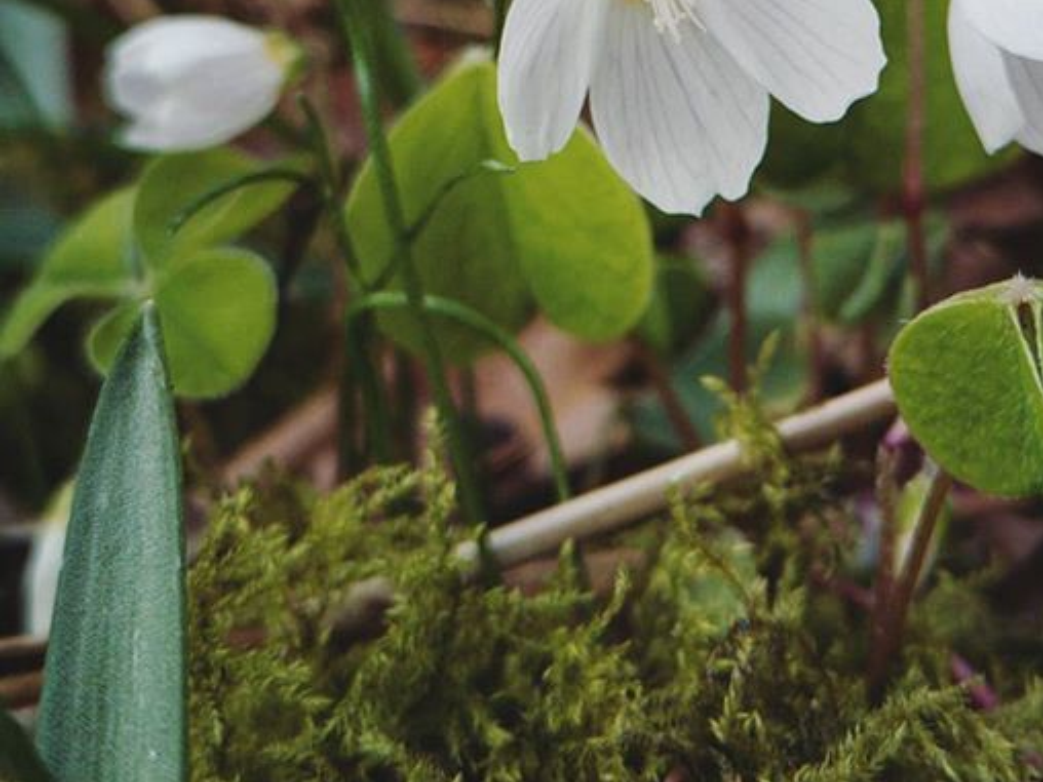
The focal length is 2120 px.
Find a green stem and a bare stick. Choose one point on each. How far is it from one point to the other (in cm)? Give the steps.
Green stem: at (378, 140), depth ≈ 11.6 cm
Bare stick: at (676, 479), depth ≈ 12.2 cm
Difference across the image ≈ 2.5 cm
Depth difference = 12.2 - 11.6 = 0.6 cm
Total distance = √(difference across the image² + depth difference²) = √(2.5² + 0.6²) = 2.6 cm
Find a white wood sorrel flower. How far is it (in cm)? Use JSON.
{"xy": [682, 25], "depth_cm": 12.1}
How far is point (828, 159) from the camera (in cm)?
13.7
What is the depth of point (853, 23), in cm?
11.4
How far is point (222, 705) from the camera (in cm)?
11.3
